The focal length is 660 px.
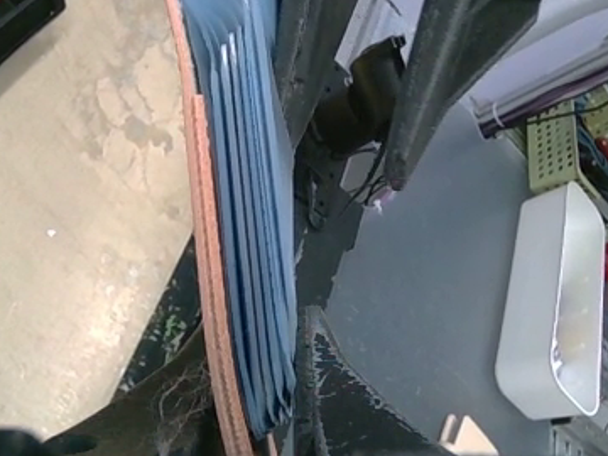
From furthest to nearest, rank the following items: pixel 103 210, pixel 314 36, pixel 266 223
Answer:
pixel 103 210 → pixel 314 36 → pixel 266 223

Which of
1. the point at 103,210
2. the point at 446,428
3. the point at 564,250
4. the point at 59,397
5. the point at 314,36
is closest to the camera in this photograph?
the point at 314,36

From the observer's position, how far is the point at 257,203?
3.51 inches

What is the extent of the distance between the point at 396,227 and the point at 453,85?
1.958ft

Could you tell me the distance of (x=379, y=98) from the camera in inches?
24.01

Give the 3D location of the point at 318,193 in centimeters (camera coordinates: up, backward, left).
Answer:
(3.5, -66.9, -1.4)

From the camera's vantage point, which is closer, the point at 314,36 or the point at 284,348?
the point at 284,348

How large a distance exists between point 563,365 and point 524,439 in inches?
4.28

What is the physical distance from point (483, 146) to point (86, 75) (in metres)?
0.62

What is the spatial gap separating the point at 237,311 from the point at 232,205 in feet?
0.05

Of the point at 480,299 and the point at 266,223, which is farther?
the point at 480,299

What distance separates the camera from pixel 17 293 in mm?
442

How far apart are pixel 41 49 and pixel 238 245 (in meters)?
0.49

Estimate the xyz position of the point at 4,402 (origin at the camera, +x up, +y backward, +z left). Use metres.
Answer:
(-0.110, -0.415, 0.189)

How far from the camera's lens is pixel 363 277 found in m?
0.68

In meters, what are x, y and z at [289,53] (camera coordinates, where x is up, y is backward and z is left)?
(0.036, -0.136, 0.003)

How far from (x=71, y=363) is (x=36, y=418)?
0.138ft

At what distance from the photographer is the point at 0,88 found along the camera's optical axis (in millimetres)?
478

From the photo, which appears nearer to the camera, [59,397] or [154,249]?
[59,397]

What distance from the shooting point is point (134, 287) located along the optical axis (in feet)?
1.66

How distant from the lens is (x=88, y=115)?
52.3cm

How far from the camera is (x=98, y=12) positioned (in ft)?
1.84

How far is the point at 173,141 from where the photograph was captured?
57.6 cm
